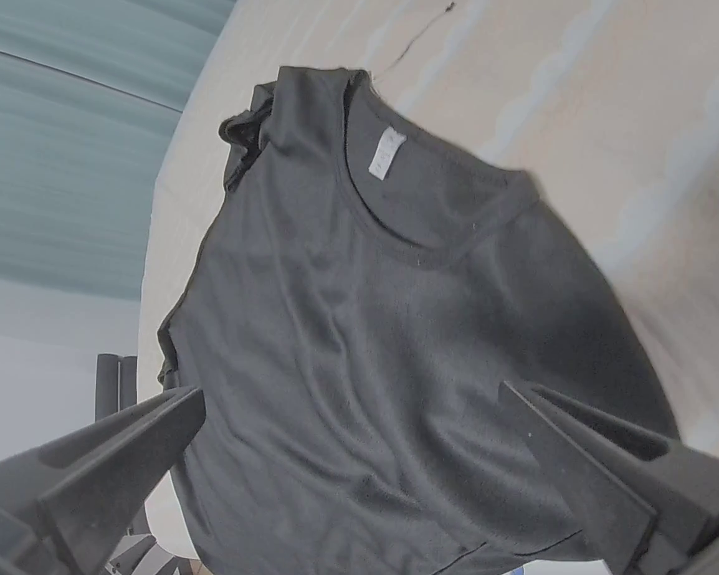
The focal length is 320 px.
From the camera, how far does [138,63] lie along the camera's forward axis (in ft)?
3.386

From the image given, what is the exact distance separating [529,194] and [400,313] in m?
0.086

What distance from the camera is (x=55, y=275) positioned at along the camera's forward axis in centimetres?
173.8

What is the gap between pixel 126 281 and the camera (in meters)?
2.063

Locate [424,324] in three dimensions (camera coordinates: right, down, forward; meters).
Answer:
(0.032, 0.019, 0.160)

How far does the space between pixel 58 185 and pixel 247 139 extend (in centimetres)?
186.4

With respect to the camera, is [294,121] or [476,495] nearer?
[476,495]

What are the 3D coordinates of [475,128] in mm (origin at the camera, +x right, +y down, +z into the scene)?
(62, -81, 151)

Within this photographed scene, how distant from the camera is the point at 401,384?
0.523 ft

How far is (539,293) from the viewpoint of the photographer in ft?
0.393

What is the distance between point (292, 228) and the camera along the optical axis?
0.864 feet

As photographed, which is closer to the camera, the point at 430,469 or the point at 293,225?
the point at 430,469

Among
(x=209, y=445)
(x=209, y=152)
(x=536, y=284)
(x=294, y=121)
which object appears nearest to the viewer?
(x=536, y=284)

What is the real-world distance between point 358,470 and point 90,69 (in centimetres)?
177.4

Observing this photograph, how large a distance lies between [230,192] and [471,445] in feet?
1.229

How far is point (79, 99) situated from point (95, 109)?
0.093 meters

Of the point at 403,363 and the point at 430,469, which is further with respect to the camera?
the point at 403,363

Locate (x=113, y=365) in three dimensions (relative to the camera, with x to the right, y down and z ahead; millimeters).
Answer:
(-1715, 615, 1926)

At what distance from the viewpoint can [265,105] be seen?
0.296 meters

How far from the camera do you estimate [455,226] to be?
0.505ft

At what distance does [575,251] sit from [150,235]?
128.0 centimetres

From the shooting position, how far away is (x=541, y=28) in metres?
0.119

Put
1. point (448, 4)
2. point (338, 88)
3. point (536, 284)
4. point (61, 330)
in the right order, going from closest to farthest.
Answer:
point (536, 284) < point (448, 4) < point (338, 88) < point (61, 330)
